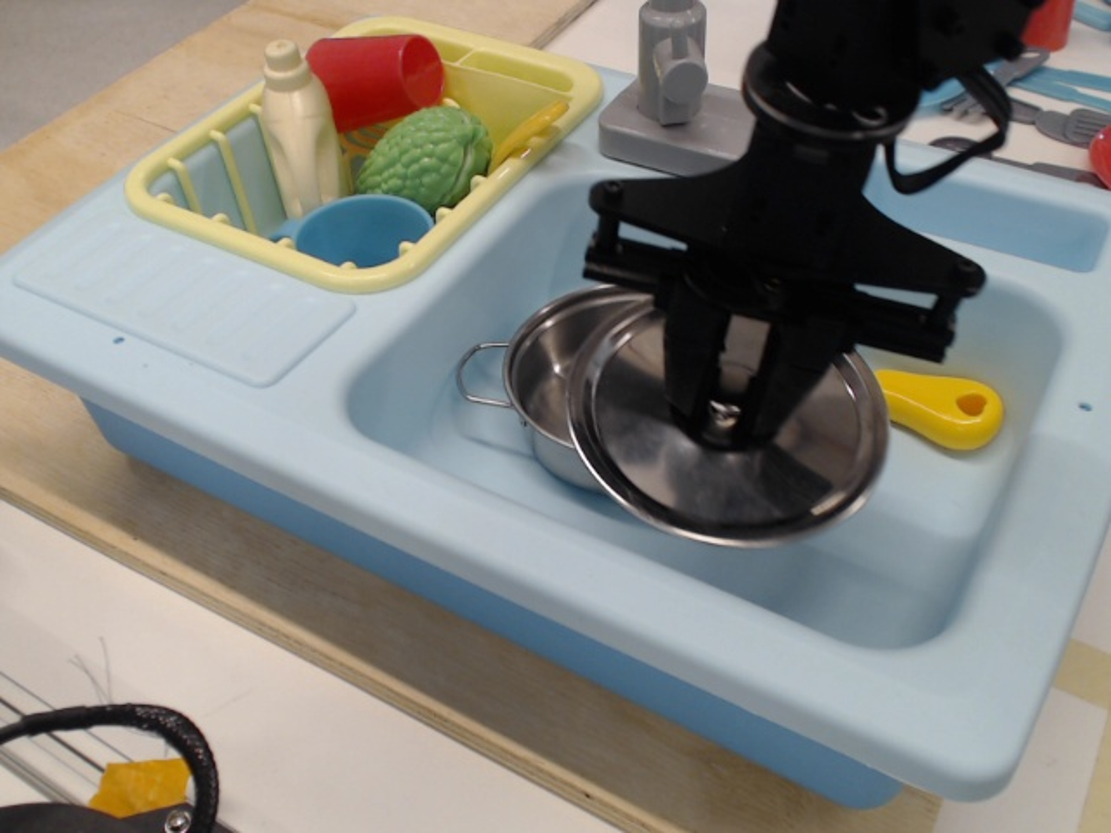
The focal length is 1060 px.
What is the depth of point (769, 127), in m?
0.232
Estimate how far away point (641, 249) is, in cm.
29.2
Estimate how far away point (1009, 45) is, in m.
0.225
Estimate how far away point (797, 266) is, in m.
0.264
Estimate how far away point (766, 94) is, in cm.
23.2
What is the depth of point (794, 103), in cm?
23.0
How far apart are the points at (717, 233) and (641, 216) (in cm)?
2.0
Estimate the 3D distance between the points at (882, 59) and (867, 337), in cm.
8.6
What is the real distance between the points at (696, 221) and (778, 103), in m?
0.048
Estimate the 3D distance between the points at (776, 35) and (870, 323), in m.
0.084
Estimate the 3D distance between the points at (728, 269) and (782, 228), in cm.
3.2
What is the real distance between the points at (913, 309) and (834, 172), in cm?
5.8
